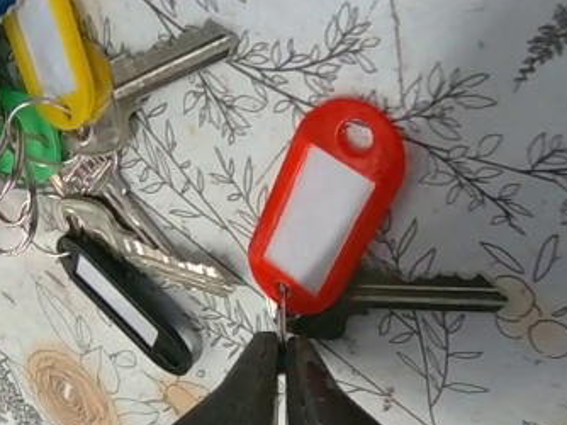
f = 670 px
Tell me which of the yellow tag at pixel (39, 28) and the red tag at pixel (342, 172) sits nearer to the lens.
1. the red tag
2. the yellow tag
1
For the red tag at pixel (342, 172), is its width over 0.9 cm?
1. Yes
2. No
1
